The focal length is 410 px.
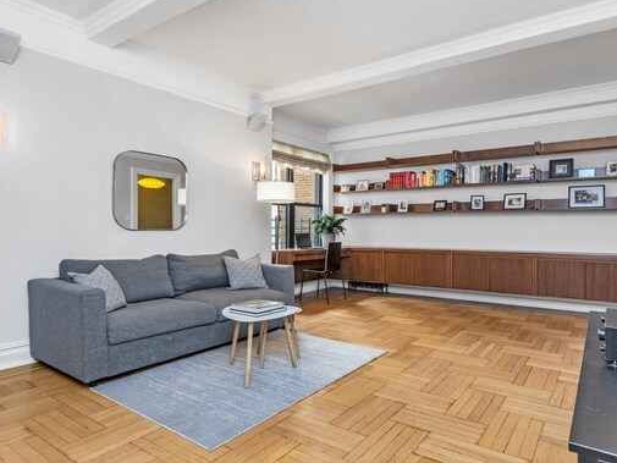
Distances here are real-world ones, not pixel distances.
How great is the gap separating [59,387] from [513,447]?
8.86 feet

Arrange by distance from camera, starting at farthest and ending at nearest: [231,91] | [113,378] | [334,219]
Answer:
1. [334,219]
2. [231,91]
3. [113,378]

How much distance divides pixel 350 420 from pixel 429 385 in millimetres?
743

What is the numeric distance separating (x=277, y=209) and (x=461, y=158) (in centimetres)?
271

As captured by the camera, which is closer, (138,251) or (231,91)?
(138,251)

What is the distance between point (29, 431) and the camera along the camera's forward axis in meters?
2.13

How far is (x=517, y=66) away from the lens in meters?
4.04

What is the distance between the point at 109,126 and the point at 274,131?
2509 millimetres

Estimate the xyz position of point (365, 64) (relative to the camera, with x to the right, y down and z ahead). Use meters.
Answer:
(0.58, -1.68, 4.06)

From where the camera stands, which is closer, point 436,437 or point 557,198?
point 436,437

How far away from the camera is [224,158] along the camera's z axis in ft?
15.3

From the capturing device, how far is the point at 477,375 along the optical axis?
112 inches

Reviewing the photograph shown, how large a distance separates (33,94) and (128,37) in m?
0.85

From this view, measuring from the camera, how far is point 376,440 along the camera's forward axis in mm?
2008

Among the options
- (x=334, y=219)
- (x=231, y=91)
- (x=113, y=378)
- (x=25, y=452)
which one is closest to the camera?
(x=25, y=452)

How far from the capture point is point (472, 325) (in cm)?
427

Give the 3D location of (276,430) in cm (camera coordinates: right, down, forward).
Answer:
(-16, 102, 211)

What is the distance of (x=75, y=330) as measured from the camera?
2.66 meters

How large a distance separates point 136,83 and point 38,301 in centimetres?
207

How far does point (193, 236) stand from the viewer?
4.33 m

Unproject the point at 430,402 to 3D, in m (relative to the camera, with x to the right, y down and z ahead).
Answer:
(0.74, 1.03, 2.43)

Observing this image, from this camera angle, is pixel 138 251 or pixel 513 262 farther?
pixel 513 262

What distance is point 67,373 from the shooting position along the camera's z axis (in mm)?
2828
